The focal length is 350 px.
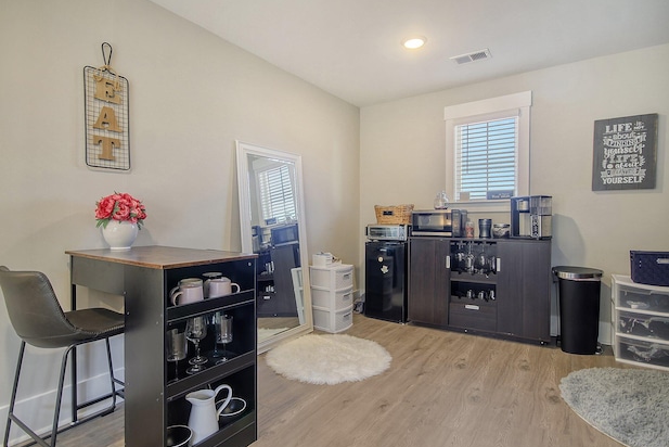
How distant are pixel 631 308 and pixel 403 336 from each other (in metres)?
1.88

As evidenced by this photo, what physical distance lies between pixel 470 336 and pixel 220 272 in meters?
2.74

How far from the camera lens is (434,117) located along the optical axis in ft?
14.1

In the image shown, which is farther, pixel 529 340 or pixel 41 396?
pixel 529 340

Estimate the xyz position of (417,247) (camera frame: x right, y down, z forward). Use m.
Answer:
(0.92, 0.27, 3.91)

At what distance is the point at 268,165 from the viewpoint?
11.2ft

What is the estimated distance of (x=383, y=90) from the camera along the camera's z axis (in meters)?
4.26

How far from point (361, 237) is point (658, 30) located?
352 centimetres

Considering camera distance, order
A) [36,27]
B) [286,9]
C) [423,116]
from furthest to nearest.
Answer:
[423,116] → [286,9] → [36,27]

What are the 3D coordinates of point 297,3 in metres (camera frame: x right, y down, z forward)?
(-0.26, -1.56, 2.51)

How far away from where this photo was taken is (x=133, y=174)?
2.40m

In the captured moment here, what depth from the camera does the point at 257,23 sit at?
2766 millimetres

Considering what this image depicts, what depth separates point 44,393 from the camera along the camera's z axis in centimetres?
199

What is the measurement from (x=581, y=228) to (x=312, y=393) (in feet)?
9.84

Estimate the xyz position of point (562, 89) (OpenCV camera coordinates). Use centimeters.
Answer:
(228, -134, 357)

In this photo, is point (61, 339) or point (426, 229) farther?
point (426, 229)

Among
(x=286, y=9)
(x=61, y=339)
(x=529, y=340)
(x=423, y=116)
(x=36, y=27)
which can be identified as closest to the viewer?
(x=61, y=339)

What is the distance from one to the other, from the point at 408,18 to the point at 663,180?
2650 mm

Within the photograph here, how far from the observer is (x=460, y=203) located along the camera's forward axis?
4.12 meters

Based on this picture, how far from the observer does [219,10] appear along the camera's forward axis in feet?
8.51

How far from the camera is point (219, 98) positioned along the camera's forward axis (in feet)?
9.83

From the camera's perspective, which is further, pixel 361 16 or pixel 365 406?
pixel 361 16

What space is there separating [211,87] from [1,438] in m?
2.63
